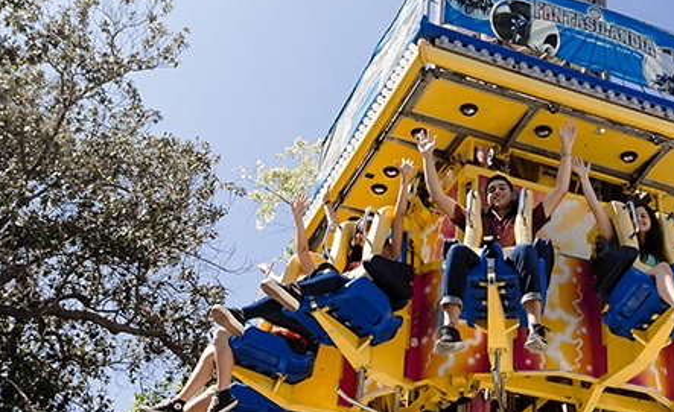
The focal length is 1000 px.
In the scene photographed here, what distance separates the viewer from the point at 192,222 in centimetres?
1773

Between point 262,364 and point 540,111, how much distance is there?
3.34 metres

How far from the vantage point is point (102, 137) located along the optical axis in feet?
57.5

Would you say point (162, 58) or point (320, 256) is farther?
point (162, 58)

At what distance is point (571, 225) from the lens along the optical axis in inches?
347

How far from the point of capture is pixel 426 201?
31.8 feet

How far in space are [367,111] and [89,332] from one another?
9.10 metres

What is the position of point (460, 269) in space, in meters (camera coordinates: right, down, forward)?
(0.96, 0.50, 7.75)

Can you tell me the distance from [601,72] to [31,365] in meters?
10.9

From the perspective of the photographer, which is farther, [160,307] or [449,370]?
[160,307]

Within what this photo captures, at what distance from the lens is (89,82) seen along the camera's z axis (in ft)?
57.0

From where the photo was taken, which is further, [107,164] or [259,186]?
[259,186]

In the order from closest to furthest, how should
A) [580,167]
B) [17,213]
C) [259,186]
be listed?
[580,167] < [17,213] < [259,186]

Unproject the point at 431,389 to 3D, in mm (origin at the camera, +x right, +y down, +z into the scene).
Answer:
(843, 1619, 8909)

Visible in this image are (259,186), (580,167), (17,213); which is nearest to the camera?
(580,167)

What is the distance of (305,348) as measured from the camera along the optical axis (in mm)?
8753

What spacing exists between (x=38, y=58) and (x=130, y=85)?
1.86 metres

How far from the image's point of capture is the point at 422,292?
920 cm

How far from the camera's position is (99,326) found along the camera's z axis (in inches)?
675

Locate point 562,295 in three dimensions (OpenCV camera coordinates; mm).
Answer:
(1951, 788, 8549)

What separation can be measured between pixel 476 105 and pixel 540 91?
62 centimetres

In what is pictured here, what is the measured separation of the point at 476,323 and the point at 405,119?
7.83ft

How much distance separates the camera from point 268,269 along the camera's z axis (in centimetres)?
1000
